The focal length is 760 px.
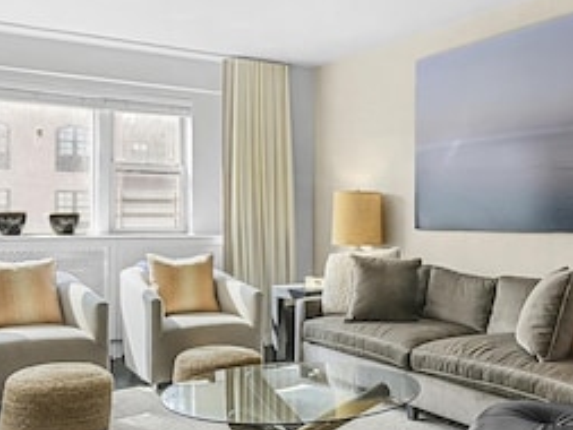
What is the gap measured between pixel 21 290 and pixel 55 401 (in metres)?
1.21

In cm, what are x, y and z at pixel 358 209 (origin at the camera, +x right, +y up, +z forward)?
(55, 4, 562)

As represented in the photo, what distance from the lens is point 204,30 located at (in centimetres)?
548

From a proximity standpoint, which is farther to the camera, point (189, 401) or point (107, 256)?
point (107, 256)

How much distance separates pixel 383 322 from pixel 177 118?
274 centimetres

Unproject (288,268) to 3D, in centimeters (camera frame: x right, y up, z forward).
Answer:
(4, -45, 649)

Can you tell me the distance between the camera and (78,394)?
3753 mm

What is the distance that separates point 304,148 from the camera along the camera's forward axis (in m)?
6.66

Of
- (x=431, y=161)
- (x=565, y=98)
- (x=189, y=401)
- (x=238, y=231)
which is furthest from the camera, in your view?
(x=238, y=231)

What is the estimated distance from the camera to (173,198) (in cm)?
644

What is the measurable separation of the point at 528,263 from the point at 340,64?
8.59 ft

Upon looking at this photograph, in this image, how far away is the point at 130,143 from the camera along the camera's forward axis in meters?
6.24

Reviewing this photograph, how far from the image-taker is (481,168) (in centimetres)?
477

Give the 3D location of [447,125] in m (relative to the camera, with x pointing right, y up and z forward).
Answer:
(1.10, 0.61, 5.07)

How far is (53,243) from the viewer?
19.0 ft

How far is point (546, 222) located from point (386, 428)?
152 cm

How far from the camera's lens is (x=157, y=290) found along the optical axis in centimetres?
493

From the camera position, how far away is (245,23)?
5.26 meters

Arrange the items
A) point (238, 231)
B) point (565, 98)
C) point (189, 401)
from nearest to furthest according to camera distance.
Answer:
point (189, 401) < point (565, 98) < point (238, 231)

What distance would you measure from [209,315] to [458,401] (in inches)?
77.2

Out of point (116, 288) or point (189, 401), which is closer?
point (189, 401)

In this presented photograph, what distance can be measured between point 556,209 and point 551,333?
101 cm

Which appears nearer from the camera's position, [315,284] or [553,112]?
[553,112]
